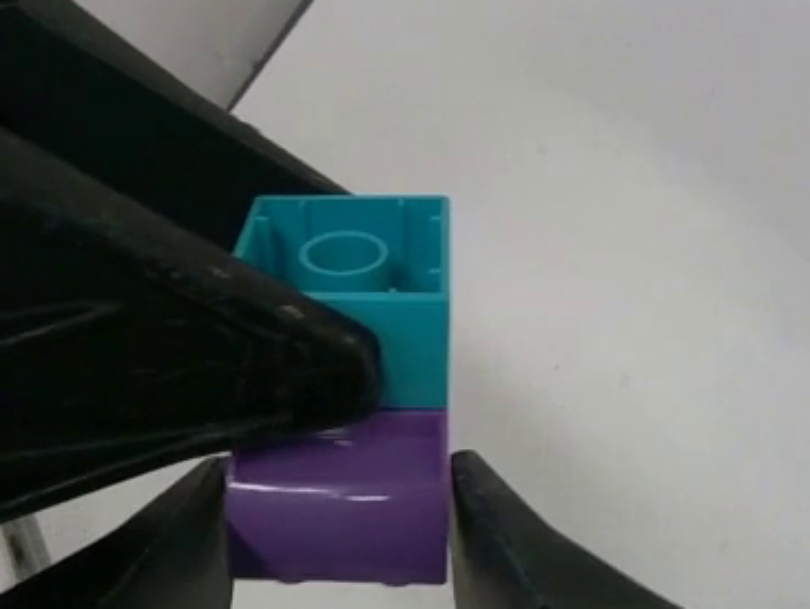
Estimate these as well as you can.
Prompt: How far would I have to move to get from the purple lego located at column 337, row 506 to the teal flower-printed lego located at column 361, row 253 in a straight line? Round it. Reply in plain English.
Response: Roughly 4 cm.

Prompt: Judging by the image, how wide do you think the purple lego located at column 337, row 506 is? Round it. Reply in plain English.
Response: I'd say 2 cm.

Prompt: how long the purple lego located at column 337, row 506 in real life
Round it. Reply in plain English.
Response: 3 cm, roughly.

